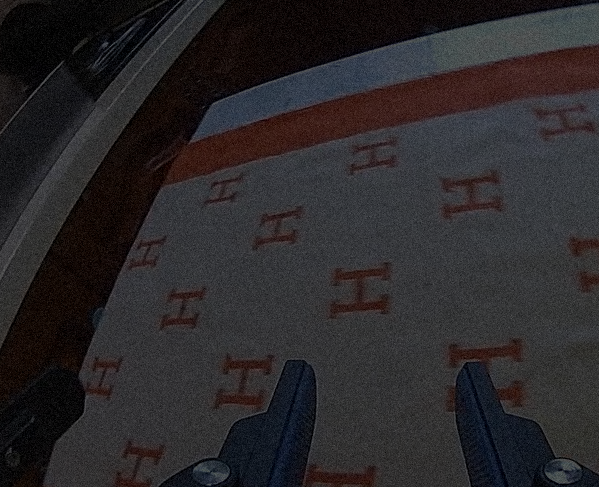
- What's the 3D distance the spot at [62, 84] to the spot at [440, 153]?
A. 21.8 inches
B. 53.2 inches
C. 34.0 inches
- A.
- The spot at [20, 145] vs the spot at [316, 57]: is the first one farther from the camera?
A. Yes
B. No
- B.
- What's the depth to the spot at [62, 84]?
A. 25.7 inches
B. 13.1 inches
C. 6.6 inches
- A.
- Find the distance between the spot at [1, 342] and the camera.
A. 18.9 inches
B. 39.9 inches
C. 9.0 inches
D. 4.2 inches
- A.
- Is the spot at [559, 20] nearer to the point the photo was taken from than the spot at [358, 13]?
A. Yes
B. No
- A.
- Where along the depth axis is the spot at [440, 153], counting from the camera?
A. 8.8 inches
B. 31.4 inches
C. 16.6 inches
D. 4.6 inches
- C.
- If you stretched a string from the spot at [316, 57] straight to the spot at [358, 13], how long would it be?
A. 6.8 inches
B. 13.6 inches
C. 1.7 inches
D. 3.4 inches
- A.
